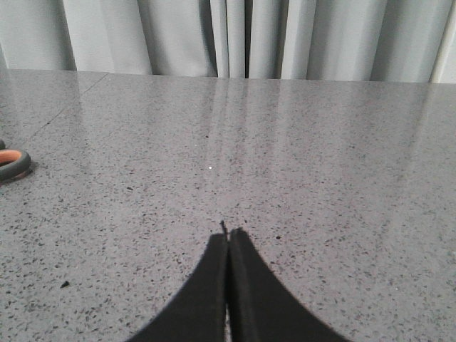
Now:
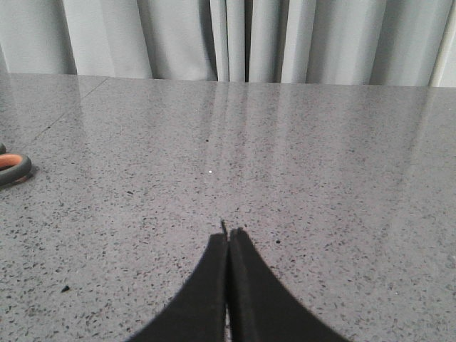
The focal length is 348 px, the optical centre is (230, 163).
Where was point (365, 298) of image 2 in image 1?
[366, 294]
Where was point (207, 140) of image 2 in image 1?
[207, 136]
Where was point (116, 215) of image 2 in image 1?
[116, 211]
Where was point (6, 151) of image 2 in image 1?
[5, 147]
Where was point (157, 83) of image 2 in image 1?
[157, 79]
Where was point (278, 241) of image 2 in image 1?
[278, 237]
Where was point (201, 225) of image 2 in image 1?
[201, 221]
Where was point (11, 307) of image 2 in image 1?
[10, 302]
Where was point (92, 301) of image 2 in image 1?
[92, 296]
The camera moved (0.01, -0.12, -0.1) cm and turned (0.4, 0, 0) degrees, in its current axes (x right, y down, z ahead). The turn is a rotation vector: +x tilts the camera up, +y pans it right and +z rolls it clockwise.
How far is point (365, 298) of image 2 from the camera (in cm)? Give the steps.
In image 1: (366, 294)
Lens distortion: small
Corrected for the turn = (366, 294) rotated by (-0.4, 0, 0) degrees = (366, 297)
Parallax in x = 366 − 365 = 1 px, too small to triangulate
Depth ≈ 19.6 cm
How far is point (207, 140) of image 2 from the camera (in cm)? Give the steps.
In image 1: (207, 136)
Lens distortion: small
Corrected for the turn = (207, 136) rotated by (-0.4, 0, 0) degrees = (207, 138)
Parallax in y = 138 − 140 = -2 px, too small to triangulate
Depth ≈ 38.0 cm
